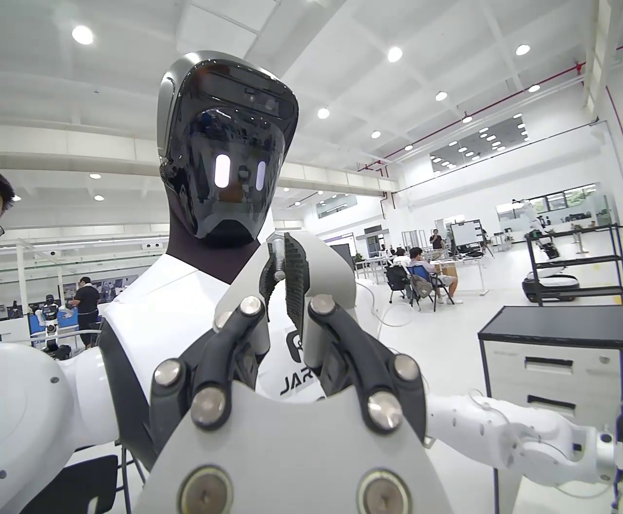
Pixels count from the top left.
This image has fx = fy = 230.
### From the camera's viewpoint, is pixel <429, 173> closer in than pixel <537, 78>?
No

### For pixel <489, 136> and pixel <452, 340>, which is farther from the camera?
Pixel <489, 136>

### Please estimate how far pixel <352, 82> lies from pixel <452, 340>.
4.65 m

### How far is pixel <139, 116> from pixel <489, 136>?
7.83 m

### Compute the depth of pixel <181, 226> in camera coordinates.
0.32 m

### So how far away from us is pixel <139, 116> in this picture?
3.87 m

